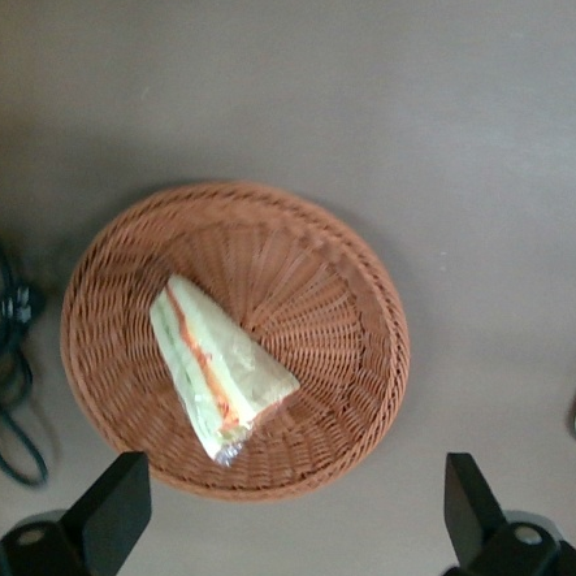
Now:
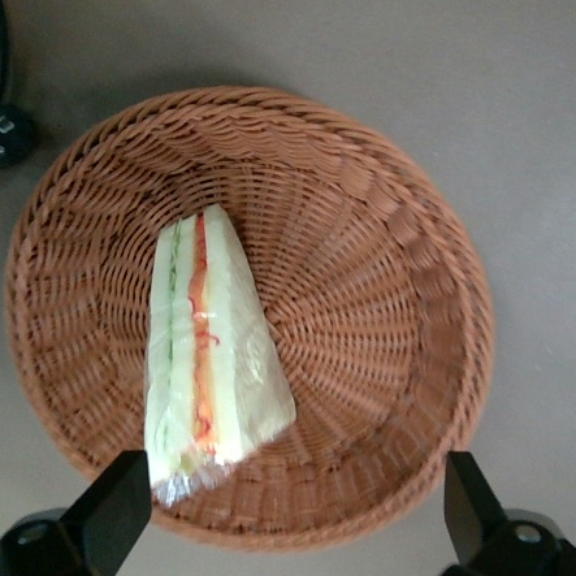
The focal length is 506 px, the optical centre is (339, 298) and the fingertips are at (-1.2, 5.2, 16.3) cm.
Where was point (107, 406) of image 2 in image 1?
[177, 441]
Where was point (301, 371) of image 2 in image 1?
[286, 352]
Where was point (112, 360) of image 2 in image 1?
[165, 410]
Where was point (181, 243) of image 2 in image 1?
[164, 310]
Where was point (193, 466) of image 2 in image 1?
[232, 435]
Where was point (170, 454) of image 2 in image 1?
[213, 434]
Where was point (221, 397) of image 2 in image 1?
[227, 387]
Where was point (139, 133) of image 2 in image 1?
[103, 256]
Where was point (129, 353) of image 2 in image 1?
[173, 399]
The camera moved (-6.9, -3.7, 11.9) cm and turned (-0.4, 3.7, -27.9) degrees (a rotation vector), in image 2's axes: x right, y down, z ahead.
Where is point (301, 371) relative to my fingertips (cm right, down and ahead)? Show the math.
Same point in image 1: (286, 352)
Lens distortion: small
Corrected for the turn = (286, 352) rotated by (0.4, -3.7, 27.9) degrees = (235, 310)
Parallax in x = 235 - 301 = -66 px
Pixels from centre = 235 - 339 = -104 px
Depth = (focal length * move right - pixels from centre * move ahead) / parallax = (506 * (-6.9) - (-104) * 11.9) / (-66) = (-3491.4 - (-1237.6)) / (-66) = -2253.8 / (-66) = 34.1 cm
Right of the camera = (x - centre x) * depth / focal length = (301 - 339) * 34.1 / 506 = -2.6 cm
Down from the camera = (y - centre y) * depth / focal length = (371 - 298) * 34.1 / 506 = 4.9 cm
Offset = (right, down, depth) - fingertips = (-2.6, 4.9, 34.1) - (-1.2, 5.2, 16.3) = (-1.4, -0.3, 17.8) cm
Between the fingers? no
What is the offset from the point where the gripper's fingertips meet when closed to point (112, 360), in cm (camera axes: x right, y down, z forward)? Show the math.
Same point in image 1: (165, 410)
Lens distortion: small
Corrected for the turn = (165, 410) rotated by (0.4, -3.7, 27.9) degrees = (96, 305)
Parallax in y = 305 - 360 = -55 px
Pixels from centre = 305 - 298 = 7 px
Depth = (focal length * move down - pixels from centre * move ahead) / parallax = (506 * (-3.7) - 7 * 11.9) / (-55) = (-1872.2 - 83.3) / (-55) = -1955.5 / (-55) = 35.6 cm
Right of the camera = (x - centre x) * depth / focal length = (112 - 339) * 35.6 / 506 = -16.0 cm
Down from the camera = (y - centre y) * depth / focal length = (360 - 298) * 35.6 / 506 = 4.4 cm
Offset = (right, down, depth) - fingertips = (-16.0, 4.4, 35.6) - (-1.2, 5.2, 16.3) = (-14.8, -0.8, 19.3) cm
Between the fingers? no
